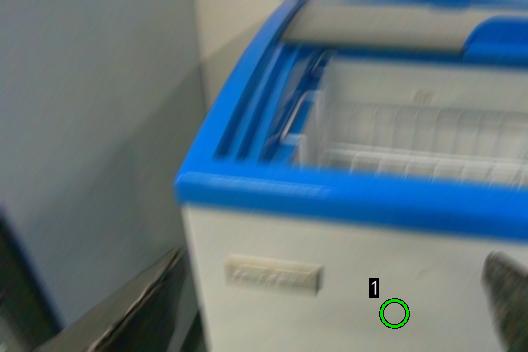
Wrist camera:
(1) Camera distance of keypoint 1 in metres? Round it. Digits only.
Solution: 0.28
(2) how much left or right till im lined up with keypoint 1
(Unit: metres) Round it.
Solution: right: 0.06
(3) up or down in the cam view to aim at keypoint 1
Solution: down
